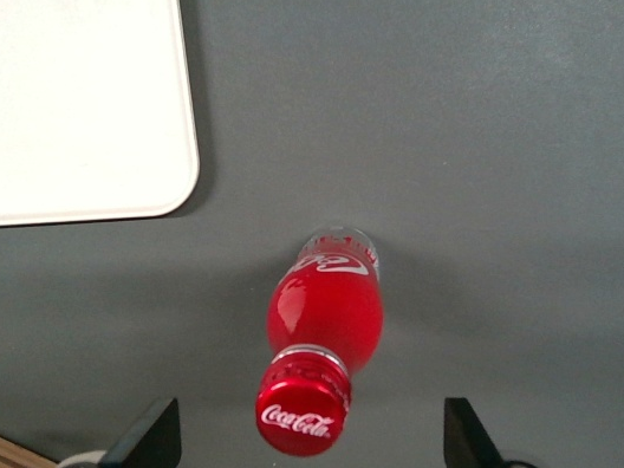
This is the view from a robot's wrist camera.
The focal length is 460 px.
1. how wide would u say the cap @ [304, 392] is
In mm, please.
26 mm.
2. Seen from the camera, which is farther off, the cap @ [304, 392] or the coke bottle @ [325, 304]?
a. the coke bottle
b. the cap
a.
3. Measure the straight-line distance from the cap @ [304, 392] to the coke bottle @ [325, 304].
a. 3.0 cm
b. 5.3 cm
b.
